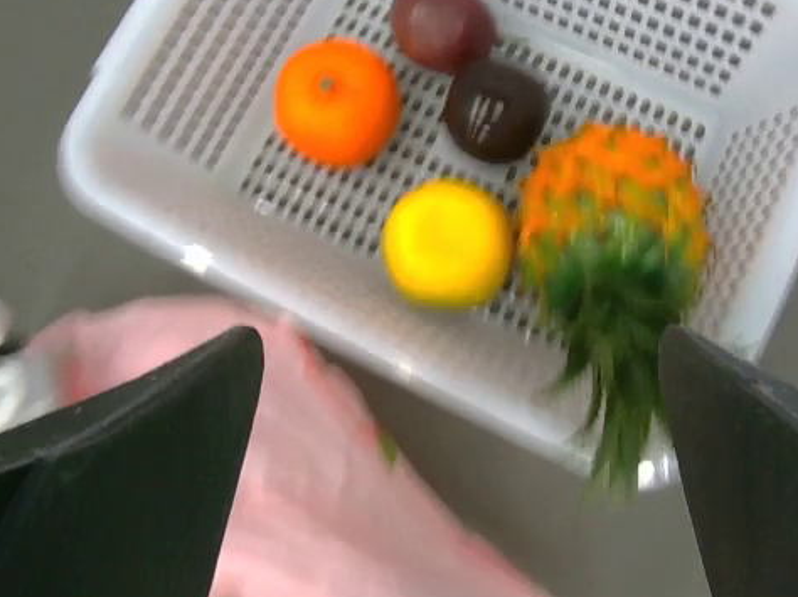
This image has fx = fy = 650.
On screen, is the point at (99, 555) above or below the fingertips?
below
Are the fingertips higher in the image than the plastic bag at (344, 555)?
yes
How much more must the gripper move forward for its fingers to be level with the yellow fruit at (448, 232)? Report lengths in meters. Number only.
0.15
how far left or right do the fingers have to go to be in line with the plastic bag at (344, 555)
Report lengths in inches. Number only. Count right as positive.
-2
